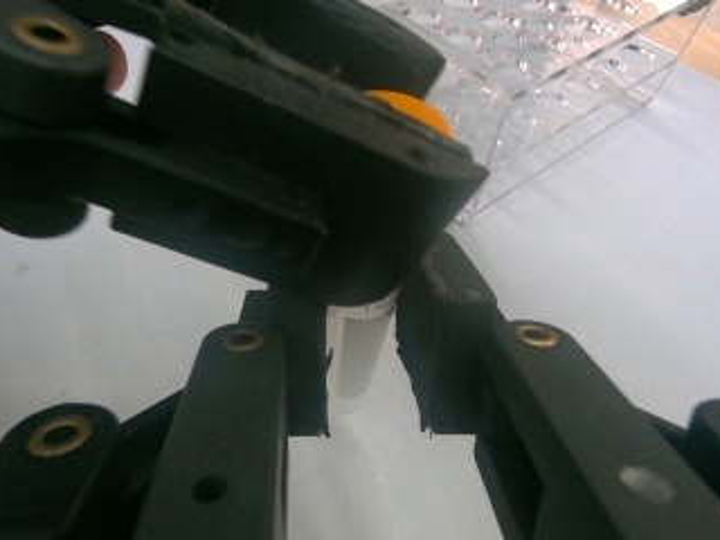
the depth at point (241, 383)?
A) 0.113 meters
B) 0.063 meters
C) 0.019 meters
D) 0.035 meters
B
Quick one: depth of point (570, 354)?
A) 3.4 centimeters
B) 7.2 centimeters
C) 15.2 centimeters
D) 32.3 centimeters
B
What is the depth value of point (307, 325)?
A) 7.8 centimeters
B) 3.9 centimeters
A
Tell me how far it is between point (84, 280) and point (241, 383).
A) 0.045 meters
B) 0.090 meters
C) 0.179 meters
C
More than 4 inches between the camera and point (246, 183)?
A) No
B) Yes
A
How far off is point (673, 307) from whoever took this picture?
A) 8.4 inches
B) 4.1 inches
A
